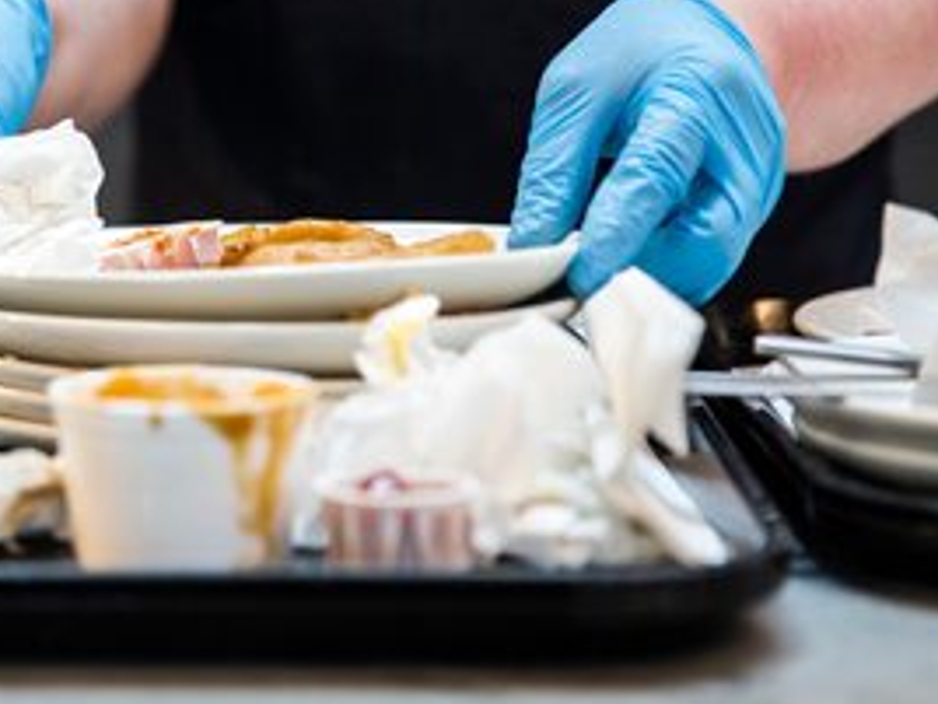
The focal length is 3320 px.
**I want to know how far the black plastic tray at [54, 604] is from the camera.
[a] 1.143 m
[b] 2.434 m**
[a] 1.143 m

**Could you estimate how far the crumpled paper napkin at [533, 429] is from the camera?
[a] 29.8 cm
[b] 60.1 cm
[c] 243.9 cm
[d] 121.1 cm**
[d] 121.1 cm

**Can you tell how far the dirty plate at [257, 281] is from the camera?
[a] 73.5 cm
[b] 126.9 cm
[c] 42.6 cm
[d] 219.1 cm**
[b] 126.9 cm

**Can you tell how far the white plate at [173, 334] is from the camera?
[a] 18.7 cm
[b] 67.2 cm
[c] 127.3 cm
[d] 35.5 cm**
[c] 127.3 cm

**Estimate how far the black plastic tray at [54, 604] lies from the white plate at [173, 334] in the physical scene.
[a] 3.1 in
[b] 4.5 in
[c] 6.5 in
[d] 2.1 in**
[c] 6.5 in

